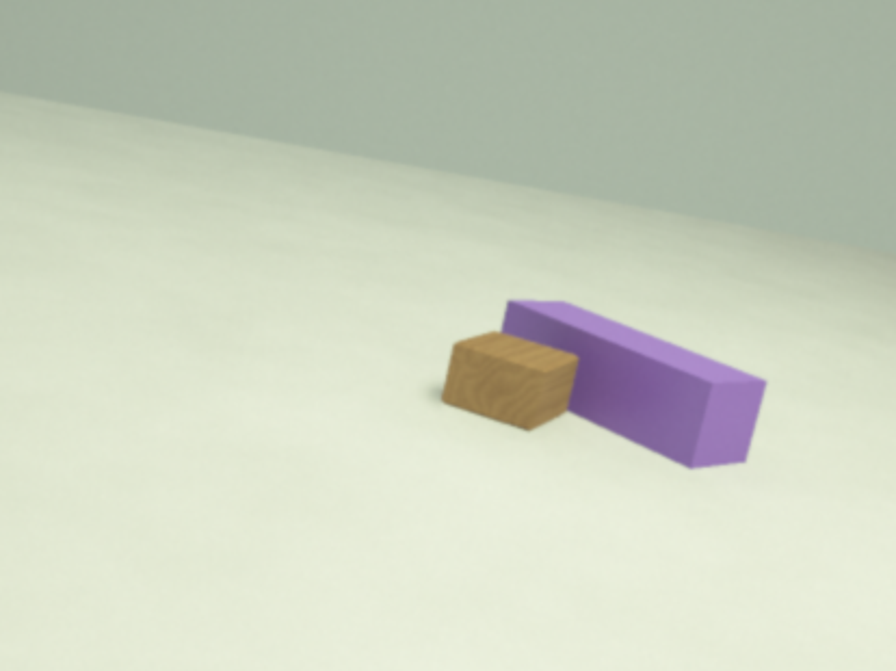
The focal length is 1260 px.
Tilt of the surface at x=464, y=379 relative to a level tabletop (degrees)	90 degrees
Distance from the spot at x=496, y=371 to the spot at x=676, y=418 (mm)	56 millimetres
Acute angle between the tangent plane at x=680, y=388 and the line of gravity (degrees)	0 degrees
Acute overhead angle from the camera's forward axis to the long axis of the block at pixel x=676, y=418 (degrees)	44 degrees
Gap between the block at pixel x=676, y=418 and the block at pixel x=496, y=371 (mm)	5 millimetres
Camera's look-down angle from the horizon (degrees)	12 degrees
